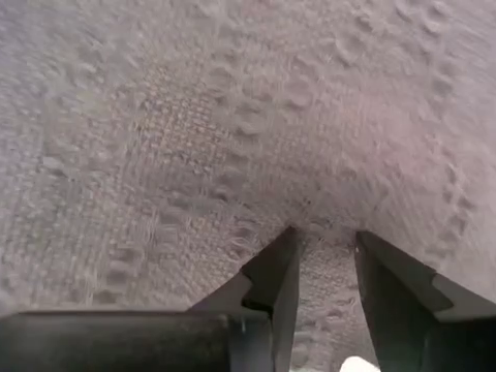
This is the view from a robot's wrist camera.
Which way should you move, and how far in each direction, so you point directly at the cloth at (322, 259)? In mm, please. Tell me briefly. The move is 0mm to the left and 6mm down.
